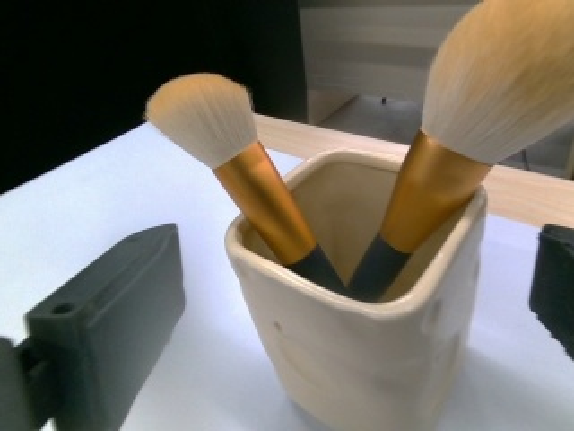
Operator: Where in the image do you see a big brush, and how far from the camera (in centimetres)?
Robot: [470, 142], 11.9cm
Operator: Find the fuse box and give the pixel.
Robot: not visible
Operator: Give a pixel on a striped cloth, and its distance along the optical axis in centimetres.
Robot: not in frame
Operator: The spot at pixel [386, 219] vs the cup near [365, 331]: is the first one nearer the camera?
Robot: no
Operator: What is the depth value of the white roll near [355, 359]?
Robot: no white roll visible
